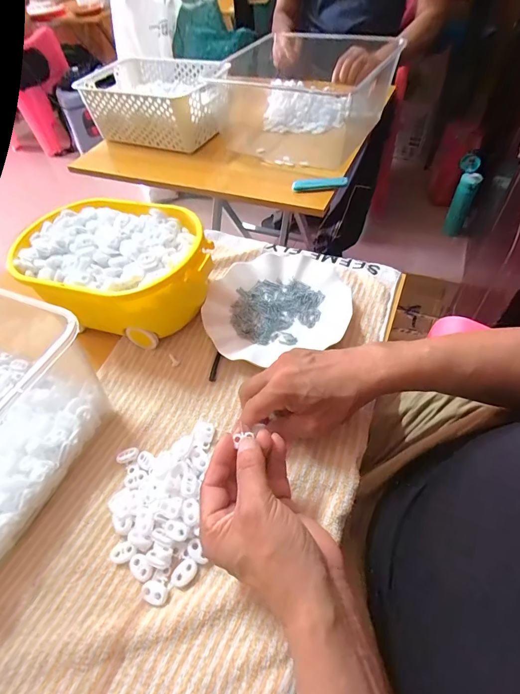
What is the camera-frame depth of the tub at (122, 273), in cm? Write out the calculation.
Opposite edges: (7, 269), (212, 269)
Physical size parallel to the image plane ≈ 26.4 cm
Apparent size = 212 − 7 = 205 px
Focal length ≈ 350 px
Depth = focal length × physical size / apparent size = 350 × 26.4 / 205 = 45.1 cm
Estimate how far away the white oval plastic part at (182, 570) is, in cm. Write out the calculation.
Opposite edges: (195, 561), (173, 586)
Physical size parallel to the image plane ≈ 2.8 cm
Apparent size = √((195 − 173)² + (586 − 561)²) = 33 px
Depth = focal length × physical size / apparent size = 350 × 2.8 / 33 = 29.7 cm
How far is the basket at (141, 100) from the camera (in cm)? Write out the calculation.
Opposite edges: (73, 88), (214, 103)
Physical size parallel to the image plane ≈ 32.2 cm
Apparent size = √((214 − 73)² + (103 − 88)²) = 142 px
Depth = focal length × physical size / apparent size = 350 × 32.2 / 142 = 79.4 cm
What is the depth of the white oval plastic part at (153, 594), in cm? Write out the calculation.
Opposite edges: (141, 592), (168, 592)
Physical size parallel to the image plane ≈ 2.2 cm
Apparent size = 168 − 141 = 27 px
Depth = focal length × physical size / apparent size = 350 × 2.2 / 27 = 28.5 cm
